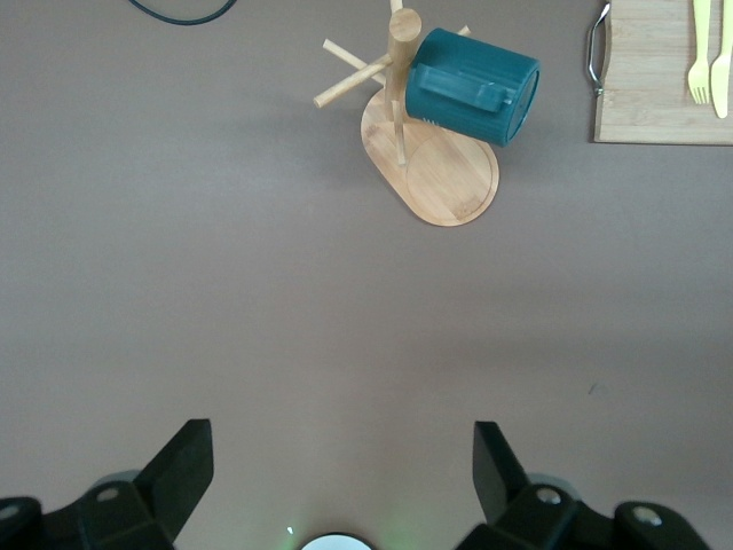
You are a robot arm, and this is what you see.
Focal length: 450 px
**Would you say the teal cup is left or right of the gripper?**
right

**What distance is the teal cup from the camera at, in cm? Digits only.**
35.6

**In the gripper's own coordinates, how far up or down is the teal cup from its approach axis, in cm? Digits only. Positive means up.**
19.9

